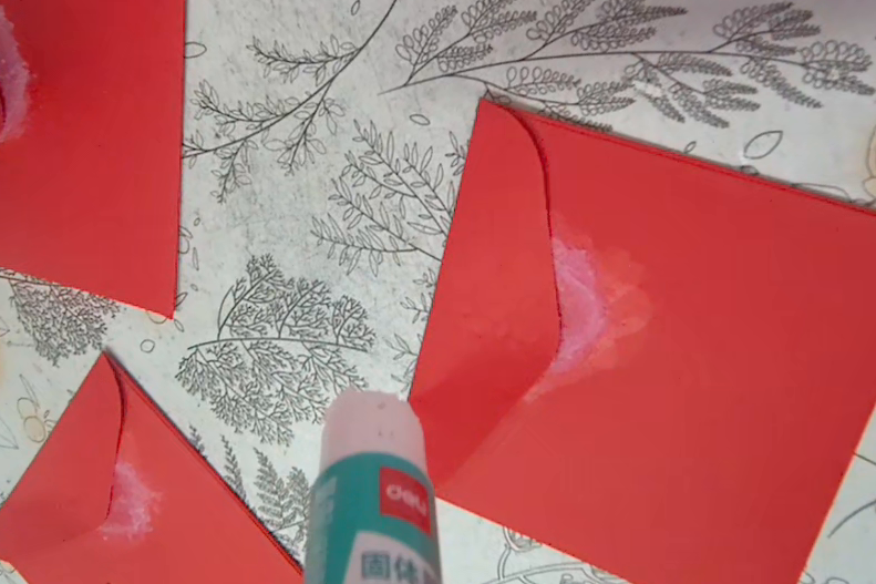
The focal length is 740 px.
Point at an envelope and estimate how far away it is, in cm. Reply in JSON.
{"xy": [673, 311], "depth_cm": 18.8}
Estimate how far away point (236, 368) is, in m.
0.24
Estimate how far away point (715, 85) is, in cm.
17.6
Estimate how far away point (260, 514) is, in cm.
25.4
